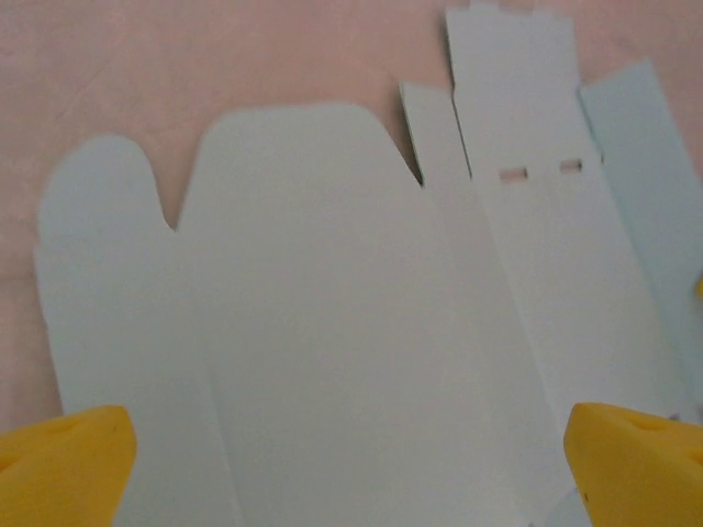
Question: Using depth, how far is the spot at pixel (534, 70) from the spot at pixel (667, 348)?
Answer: 18.4 centimetres

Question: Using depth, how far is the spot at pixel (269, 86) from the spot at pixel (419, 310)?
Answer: 11.2 centimetres

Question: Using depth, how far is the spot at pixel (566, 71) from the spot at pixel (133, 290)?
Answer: 26.0 centimetres

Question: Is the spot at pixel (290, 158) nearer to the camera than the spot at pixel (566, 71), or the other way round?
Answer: The spot at pixel (290, 158)

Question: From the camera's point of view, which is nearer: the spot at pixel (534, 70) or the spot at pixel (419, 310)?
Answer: The spot at pixel (419, 310)

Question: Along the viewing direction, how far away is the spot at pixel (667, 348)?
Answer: 25.9 centimetres

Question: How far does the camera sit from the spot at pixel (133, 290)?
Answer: 14.2 centimetres

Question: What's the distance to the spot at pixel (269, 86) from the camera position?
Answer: 17.1 centimetres

